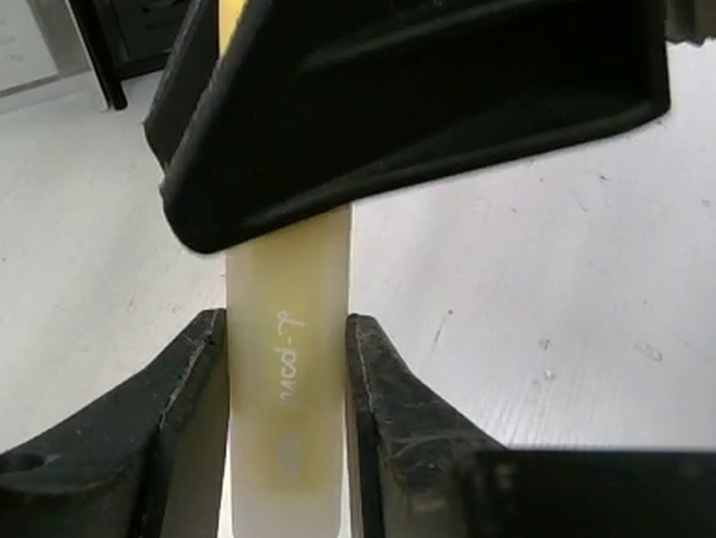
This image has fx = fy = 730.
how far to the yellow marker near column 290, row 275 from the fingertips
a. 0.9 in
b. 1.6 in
a. 0.9 in
